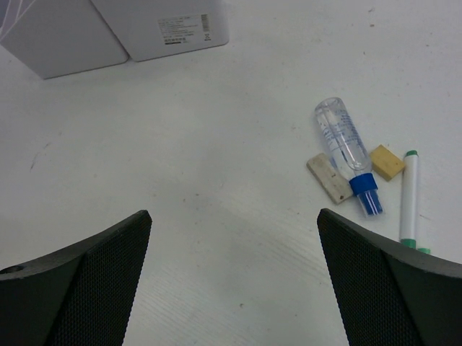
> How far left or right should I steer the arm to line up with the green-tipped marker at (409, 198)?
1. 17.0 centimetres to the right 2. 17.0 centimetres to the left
1
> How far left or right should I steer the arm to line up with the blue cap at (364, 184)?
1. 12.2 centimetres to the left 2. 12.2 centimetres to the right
2
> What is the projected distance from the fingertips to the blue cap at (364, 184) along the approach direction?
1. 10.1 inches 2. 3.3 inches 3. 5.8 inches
2
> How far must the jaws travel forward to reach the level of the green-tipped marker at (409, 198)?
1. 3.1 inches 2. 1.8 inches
1
